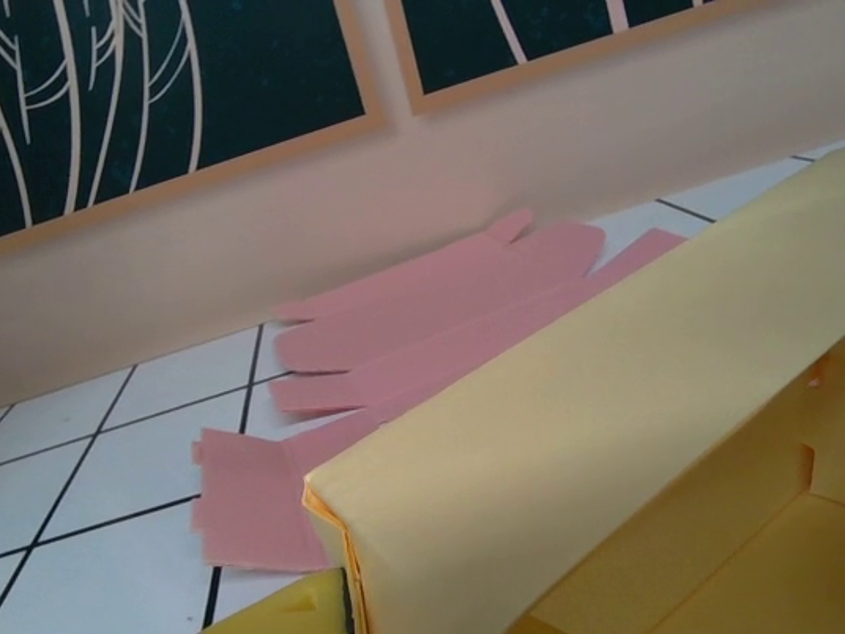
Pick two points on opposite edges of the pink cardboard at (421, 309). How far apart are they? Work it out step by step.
Real size ≈ 21.0 cm
Opposite edges: (284, 364), (605, 236)
Size in the image = √((605 - 284)² + (364 - 236)²) = 346 px
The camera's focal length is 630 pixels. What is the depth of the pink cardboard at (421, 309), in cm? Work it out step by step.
Depth = focal length · real size / size in the image = 630 · 21.0 / 346 = 38.2 cm
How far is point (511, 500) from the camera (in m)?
0.075
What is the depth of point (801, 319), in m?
0.090
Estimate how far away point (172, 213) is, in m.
0.457
